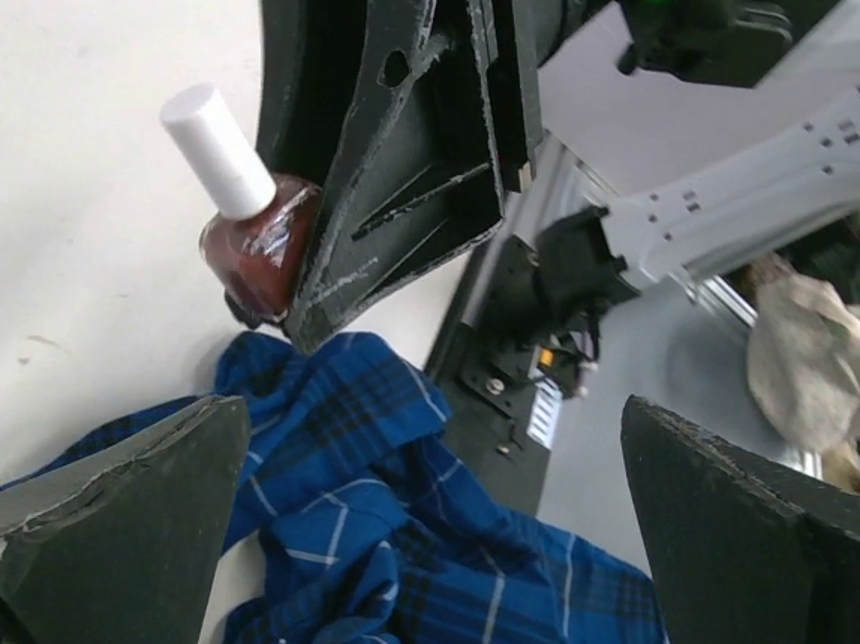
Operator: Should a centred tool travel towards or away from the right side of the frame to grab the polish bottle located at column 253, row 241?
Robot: away from
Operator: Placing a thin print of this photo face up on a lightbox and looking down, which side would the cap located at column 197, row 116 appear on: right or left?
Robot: left
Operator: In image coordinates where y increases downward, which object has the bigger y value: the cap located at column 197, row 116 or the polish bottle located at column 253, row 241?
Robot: the polish bottle
